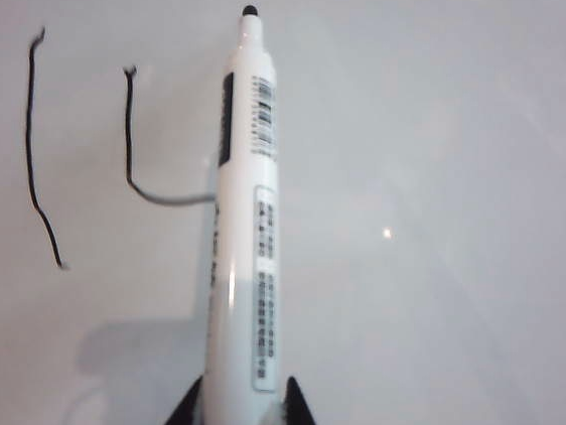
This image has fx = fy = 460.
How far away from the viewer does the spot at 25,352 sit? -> 29.7 centimetres
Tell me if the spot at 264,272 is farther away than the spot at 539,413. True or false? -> False
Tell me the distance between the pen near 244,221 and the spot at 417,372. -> 17.2 centimetres
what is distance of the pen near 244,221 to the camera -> 10.4 centimetres
